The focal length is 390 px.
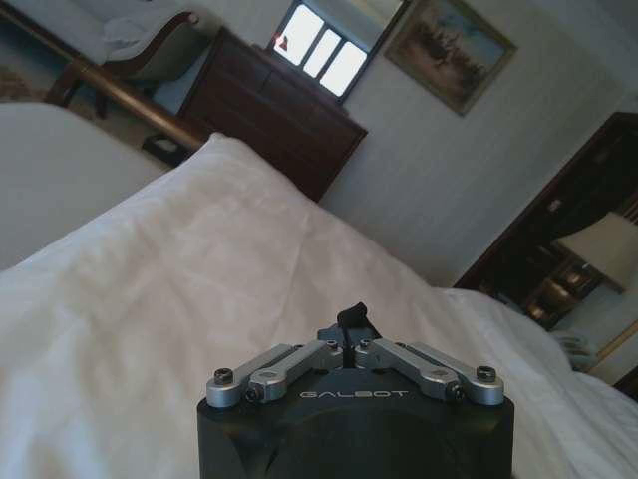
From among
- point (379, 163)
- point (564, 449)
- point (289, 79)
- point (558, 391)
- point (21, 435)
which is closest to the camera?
point (21, 435)

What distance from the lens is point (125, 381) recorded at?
1.213 ft

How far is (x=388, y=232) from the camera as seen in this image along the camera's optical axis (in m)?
3.464

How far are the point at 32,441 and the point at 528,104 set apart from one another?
356.7 cm

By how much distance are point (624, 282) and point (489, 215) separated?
143.8cm

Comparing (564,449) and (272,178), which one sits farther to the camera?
(272,178)

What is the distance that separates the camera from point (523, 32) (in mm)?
2882

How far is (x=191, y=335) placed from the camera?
0.475 meters

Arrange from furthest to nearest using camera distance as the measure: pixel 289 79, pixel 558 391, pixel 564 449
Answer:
pixel 289 79
pixel 558 391
pixel 564 449

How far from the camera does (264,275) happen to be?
0.690 m

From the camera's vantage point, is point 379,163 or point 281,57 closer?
point 281,57

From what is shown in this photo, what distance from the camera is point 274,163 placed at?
110.06 inches

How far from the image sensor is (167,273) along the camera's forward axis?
0.557 m

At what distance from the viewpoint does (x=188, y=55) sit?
8.789 feet

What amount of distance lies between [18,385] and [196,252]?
0.346m

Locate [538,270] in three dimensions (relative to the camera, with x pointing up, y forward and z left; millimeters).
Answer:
(-211, 3230, -1799)

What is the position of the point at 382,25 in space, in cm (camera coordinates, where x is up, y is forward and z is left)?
(160.7, 285.1, -44.7)

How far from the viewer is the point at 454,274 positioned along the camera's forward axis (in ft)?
11.824

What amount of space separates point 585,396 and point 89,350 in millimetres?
1317

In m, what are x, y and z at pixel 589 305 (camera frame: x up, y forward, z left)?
(-0.355, 2.292, -1.578)

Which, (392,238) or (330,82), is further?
(392,238)

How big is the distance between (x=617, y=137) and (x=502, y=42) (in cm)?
116.8

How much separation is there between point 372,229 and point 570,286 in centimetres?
162.3
